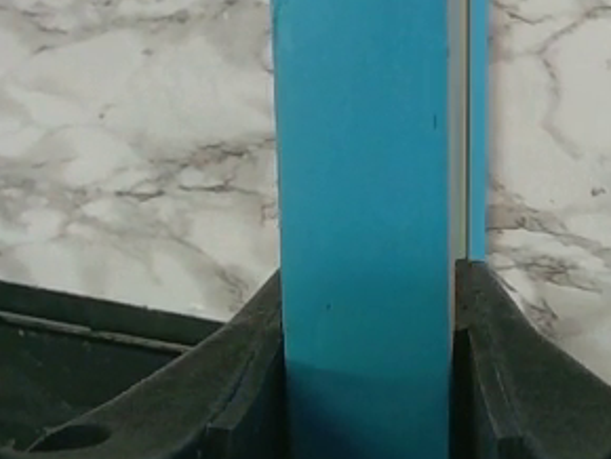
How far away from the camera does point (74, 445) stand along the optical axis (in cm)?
7.5

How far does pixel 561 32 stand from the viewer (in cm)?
39.2

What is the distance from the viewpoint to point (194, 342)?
50.5cm

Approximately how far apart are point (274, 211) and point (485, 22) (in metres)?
0.156

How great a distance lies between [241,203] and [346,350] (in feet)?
1.234

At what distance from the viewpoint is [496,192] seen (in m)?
0.423

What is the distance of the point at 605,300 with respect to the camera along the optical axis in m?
0.417

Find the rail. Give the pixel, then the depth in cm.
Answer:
[359,83], 8.9 cm

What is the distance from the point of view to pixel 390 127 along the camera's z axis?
9.0 cm

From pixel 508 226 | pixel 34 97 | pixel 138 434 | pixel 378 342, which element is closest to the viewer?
pixel 138 434

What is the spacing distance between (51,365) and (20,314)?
0.037m

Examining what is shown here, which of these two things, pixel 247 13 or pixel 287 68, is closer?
pixel 287 68

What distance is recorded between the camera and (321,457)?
0.105 m

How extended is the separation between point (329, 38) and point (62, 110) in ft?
1.429

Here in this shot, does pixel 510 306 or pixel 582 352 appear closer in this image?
pixel 510 306

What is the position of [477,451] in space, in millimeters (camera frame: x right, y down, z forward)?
(18, 23, 86)

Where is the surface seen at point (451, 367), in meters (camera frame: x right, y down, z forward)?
(0.018, 0.017, 0.100)

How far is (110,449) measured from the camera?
2.82 inches
